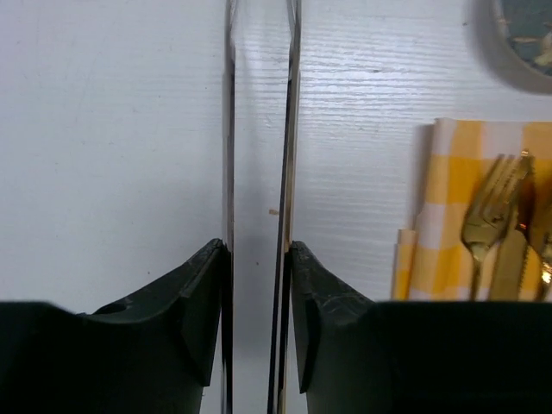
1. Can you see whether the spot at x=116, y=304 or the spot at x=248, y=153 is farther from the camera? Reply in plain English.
Probably the spot at x=248, y=153.
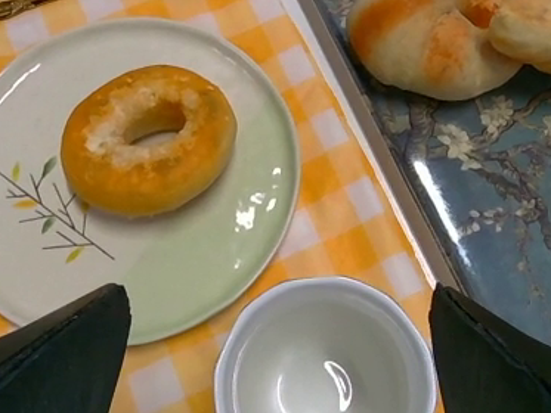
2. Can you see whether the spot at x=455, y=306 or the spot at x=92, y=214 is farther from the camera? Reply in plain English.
Probably the spot at x=92, y=214.
